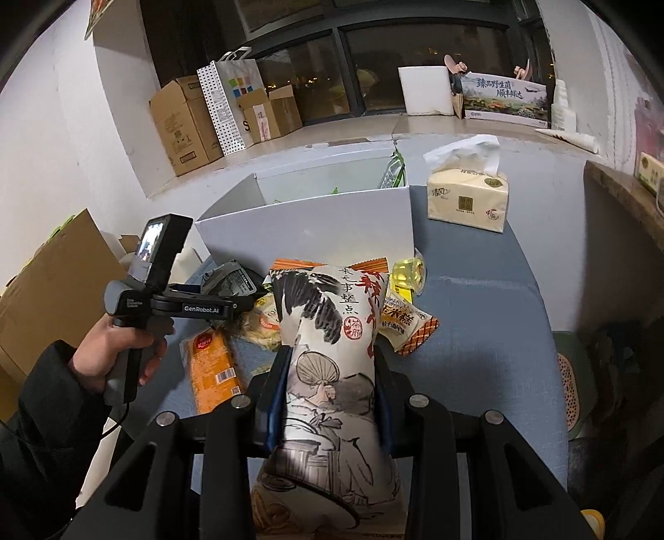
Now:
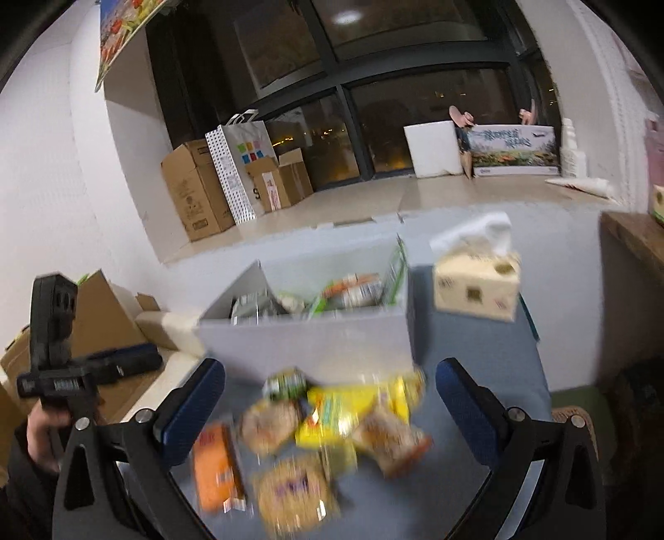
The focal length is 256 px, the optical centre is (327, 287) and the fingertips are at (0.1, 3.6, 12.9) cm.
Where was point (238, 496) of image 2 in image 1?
[241, 393]
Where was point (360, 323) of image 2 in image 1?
[365, 198]
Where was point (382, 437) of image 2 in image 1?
[392, 314]
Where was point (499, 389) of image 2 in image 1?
[495, 282]
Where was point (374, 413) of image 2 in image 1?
[381, 291]
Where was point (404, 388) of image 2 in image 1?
[406, 273]
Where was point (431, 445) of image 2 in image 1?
[437, 326]
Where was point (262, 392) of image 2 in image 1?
[264, 282]
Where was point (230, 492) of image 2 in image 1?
[232, 391]
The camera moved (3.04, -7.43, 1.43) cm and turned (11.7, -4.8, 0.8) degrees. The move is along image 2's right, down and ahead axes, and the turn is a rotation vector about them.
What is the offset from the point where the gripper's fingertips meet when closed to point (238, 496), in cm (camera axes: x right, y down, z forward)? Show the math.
Same point in image 1: (241, 393)
Lens distortion: too large to triangulate
Depth by eye ≈ 19.4 cm
Right of the camera ≈ -9.5 cm
Down from the camera ≈ 22.5 cm
From the fingertips = (right, down, depth) - fingertips = (-9.5, 22.5, 19.4) - (0.1, 3.6, 12.9) = (-9.6, 18.9, 6.5) cm
Between the fingers? no
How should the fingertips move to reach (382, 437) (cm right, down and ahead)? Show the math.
Same point in image 1: (392, 314)
Lens distortion: too large to triangulate
Depth by eye ≈ 22.0 cm
Right of the camera ≈ 5.6 cm
Down from the camera ≈ 14.9 cm
From the fingertips = (right, down, depth) - fingertips = (5.6, 14.9, 22.0) - (0.1, 3.6, 12.9) = (5.5, 11.3, 9.1) cm
Between the fingers? no
